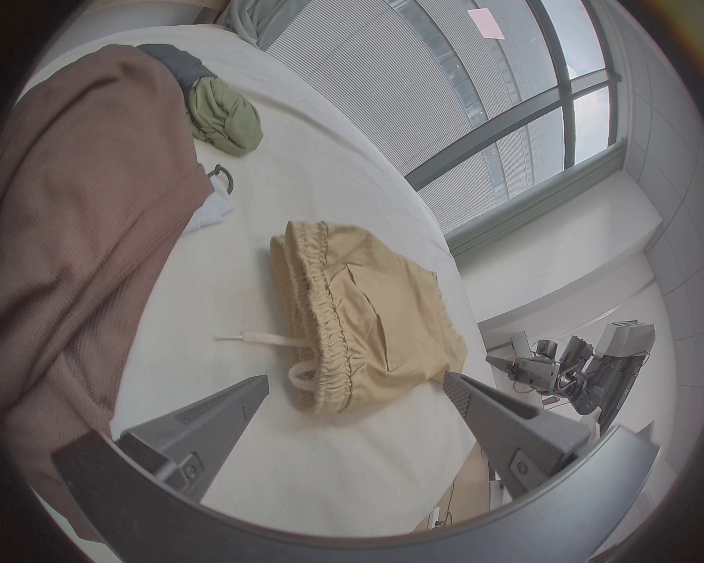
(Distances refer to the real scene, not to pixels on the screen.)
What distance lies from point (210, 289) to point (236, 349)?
4.8 cm

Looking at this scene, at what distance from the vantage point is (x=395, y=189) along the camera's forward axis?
718 millimetres

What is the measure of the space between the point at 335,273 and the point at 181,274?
12.8 cm

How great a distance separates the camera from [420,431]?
0.726 feet

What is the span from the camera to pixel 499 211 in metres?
1.439

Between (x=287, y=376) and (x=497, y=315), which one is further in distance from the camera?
(x=497, y=315)

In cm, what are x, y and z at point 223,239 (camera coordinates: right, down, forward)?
(-10.9, -3.7, 14.1)

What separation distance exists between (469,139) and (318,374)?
167.5 centimetres

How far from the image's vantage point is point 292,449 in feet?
0.356

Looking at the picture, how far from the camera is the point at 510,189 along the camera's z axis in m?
1.338

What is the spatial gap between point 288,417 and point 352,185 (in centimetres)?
41.5

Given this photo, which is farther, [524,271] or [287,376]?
[524,271]

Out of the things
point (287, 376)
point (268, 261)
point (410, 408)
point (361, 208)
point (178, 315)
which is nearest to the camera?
point (178, 315)

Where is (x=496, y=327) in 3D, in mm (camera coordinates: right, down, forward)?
(1769, 552, 1958)

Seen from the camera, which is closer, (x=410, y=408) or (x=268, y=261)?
(x=268, y=261)

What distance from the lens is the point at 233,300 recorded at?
130 mm

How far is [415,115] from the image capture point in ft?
3.090

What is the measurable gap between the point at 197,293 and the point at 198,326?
0.078 ft

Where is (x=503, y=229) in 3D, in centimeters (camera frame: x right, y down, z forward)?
(152.1, -52.9, 156.8)

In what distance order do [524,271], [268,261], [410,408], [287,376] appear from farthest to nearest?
[524,271], [410,408], [268,261], [287,376]

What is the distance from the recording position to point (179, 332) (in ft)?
0.305

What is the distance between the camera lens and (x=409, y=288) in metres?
0.366

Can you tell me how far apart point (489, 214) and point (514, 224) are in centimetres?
33.6
